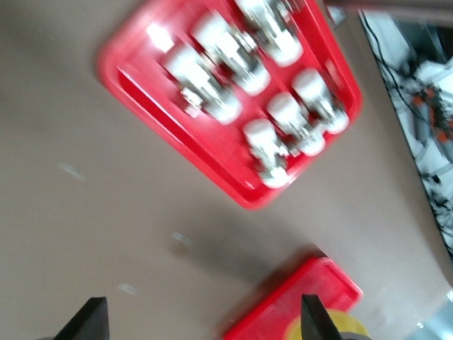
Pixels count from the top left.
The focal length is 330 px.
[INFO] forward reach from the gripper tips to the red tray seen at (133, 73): 25.5 cm.
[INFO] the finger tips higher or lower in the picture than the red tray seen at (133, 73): Lower.
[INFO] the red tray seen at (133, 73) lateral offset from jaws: Left 10.6 cm.
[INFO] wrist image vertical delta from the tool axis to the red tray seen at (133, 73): Up 17.0 cm.
